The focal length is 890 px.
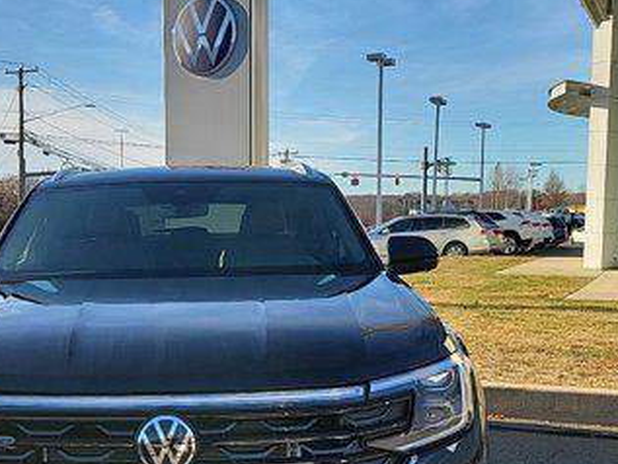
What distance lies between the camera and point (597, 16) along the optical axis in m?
23.2

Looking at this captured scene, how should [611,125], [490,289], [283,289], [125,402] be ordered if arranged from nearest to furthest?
[125,402] → [283,289] → [490,289] → [611,125]

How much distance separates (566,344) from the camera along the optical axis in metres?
9.12

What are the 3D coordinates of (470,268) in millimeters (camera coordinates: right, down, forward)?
(4058, 943, 23012)

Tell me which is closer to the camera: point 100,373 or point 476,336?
point 100,373

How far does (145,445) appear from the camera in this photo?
89.1 inches

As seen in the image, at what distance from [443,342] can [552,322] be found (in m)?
8.46

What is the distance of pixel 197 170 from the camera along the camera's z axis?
4.55 meters

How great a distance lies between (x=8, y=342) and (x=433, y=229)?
1124 inches

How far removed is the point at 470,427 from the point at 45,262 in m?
1.96

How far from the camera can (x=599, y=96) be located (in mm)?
22951

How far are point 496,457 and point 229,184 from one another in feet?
8.15

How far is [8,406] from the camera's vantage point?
228 centimetres

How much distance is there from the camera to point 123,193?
4.17 m

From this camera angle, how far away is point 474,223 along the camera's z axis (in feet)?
102

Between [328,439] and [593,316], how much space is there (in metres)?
9.87

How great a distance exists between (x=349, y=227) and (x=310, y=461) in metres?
1.91

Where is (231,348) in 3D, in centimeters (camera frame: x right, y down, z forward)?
(-22, 33, 247)

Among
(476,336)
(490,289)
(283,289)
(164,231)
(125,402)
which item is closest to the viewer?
(125,402)

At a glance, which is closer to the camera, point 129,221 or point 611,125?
point 129,221

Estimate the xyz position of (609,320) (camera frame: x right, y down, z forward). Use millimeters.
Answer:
(3627, 1098, 11168)

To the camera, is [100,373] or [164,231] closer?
[100,373]

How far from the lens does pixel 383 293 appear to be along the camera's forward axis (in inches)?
128
